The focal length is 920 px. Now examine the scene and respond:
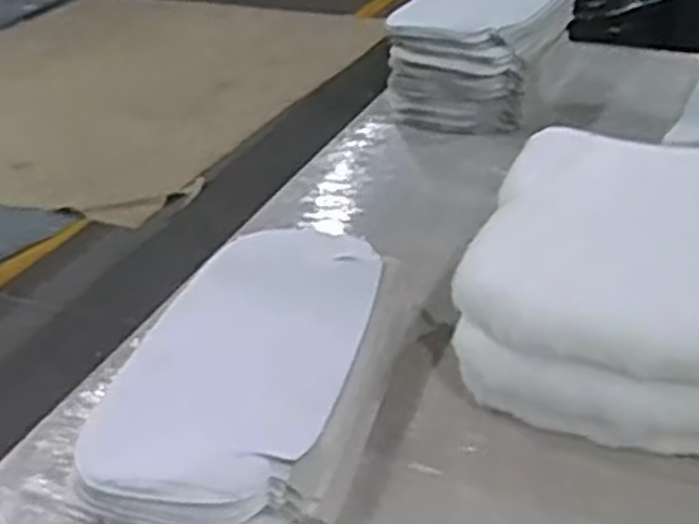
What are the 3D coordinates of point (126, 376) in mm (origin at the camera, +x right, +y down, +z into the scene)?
(-264, 137, 1115)

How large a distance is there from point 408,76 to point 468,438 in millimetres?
853

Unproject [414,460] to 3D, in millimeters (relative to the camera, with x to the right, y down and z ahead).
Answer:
(71, 214, 984)

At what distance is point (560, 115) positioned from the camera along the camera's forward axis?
167.7 cm

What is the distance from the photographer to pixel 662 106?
5.903 ft

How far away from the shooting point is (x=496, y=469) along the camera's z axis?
94.8 centimetres

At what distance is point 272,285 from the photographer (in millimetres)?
1190

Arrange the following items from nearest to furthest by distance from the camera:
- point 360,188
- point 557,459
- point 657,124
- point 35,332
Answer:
point 557,459, point 360,188, point 657,124, point 35,332

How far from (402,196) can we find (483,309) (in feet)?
1.770

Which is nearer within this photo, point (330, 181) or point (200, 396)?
point (200, 396)

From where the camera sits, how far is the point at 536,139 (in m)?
1.265

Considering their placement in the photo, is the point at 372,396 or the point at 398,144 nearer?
the point at 372,396

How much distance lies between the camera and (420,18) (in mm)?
1803

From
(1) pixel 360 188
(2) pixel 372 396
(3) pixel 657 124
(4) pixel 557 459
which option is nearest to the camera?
(4) pixel 557 459

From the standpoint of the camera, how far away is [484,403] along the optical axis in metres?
1.039

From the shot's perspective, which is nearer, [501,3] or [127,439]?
[127,439]

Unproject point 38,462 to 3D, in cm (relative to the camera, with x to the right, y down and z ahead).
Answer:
(-35.1, 22.7, 106.8)

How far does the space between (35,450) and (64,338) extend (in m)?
1.582

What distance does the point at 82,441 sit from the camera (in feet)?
3.232

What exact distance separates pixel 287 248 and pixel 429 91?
1.696ft

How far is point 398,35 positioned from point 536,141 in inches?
19.00

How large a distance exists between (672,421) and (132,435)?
56.8 centimetres

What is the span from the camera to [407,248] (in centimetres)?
143.4
